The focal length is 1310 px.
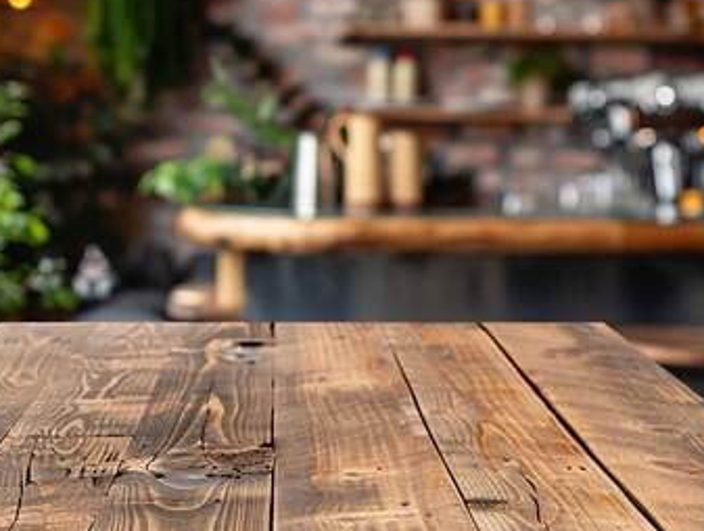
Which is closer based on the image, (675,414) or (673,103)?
(675,414)

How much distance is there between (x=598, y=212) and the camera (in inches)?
147

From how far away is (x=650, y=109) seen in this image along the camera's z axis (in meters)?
3.85

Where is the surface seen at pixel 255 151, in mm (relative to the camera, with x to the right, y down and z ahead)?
(-360, -426, 4888)

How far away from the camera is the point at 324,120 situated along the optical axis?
5685 millimetres

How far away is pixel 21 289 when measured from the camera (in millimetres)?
2792

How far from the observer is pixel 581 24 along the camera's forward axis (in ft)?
18.9

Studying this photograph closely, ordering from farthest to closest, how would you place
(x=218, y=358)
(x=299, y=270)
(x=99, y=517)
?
(x=299, y=270) > (x=218, y=358) > (x=99, y=517)

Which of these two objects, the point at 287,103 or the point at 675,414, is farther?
the point at 287,103

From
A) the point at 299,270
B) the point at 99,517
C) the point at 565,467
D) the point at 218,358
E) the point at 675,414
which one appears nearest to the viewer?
the point at 99,517

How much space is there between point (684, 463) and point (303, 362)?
1.85 ft

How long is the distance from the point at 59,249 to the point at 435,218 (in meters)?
2.41

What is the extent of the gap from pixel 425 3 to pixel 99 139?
1474mm

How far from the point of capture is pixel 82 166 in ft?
16.8

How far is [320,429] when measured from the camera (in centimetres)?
122

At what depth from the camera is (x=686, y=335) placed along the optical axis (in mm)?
3171

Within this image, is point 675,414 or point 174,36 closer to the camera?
point 675,414

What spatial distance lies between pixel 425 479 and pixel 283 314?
2.39 meters

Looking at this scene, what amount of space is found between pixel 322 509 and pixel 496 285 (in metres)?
2.50

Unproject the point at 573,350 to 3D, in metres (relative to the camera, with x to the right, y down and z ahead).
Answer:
(0.28, 0.11, 1.68)

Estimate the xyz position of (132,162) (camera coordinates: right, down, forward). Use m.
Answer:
(-0.94, -0.44, 5.57)

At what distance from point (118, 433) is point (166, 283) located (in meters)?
4.10

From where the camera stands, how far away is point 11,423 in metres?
1.23
